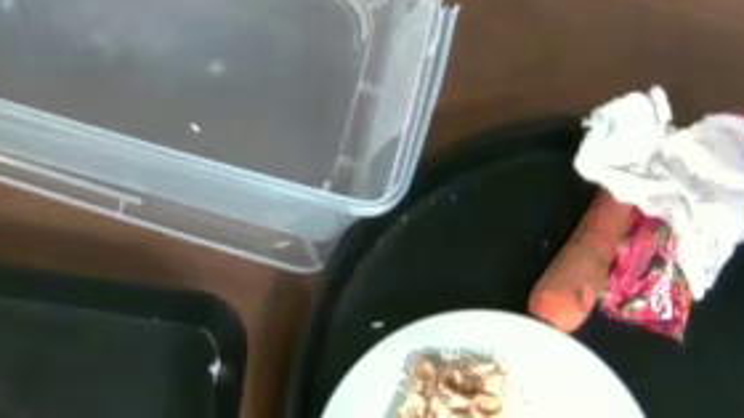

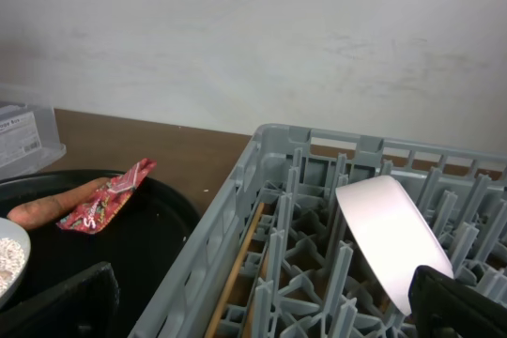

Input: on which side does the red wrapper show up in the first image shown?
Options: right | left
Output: right
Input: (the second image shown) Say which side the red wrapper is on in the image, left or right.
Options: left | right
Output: left
